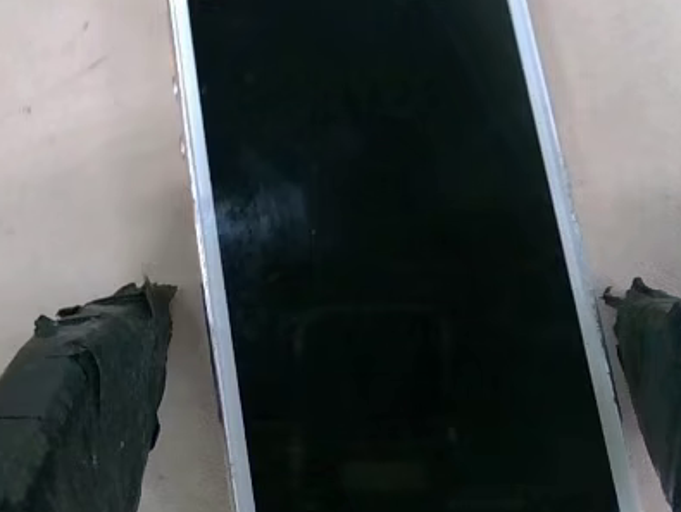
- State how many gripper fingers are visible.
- Two gripper fingers are visible.
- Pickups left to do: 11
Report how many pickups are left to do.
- There are 11 pickups left to do.
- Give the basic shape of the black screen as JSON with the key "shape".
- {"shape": "rectangle"}
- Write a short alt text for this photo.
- Phone with dark screen between gripper fingers
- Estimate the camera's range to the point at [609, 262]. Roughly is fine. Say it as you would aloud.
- Four inches
